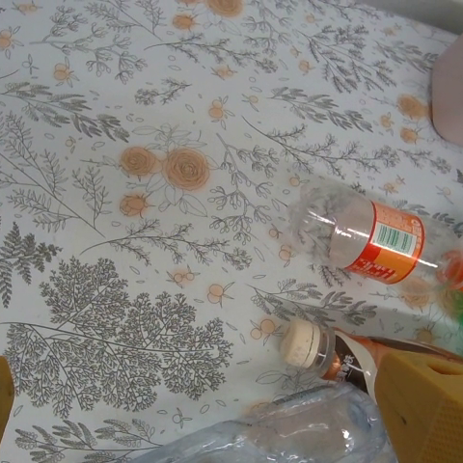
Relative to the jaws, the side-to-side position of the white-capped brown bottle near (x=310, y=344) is 0.082 metres to the right.
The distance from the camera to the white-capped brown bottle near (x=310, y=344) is 0.259 metres.
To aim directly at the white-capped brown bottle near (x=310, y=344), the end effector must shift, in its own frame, down.
